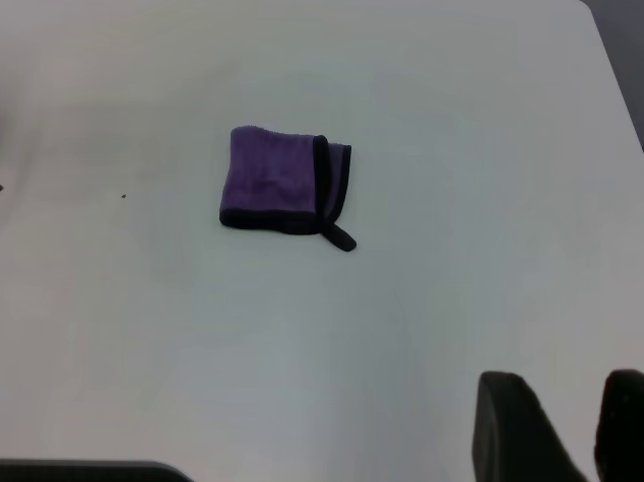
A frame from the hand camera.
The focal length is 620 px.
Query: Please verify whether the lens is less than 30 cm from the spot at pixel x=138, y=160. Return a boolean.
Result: False
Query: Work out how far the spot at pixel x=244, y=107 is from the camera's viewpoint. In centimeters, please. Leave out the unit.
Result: 65.3
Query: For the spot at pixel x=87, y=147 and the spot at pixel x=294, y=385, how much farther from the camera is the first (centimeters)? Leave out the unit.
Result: 12.7
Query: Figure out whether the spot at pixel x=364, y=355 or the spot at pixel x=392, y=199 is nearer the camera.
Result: spot at pixel x=364, y=355
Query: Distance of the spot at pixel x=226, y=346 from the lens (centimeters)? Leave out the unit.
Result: 50.6
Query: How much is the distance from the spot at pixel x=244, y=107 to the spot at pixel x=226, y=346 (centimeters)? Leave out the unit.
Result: 27.1
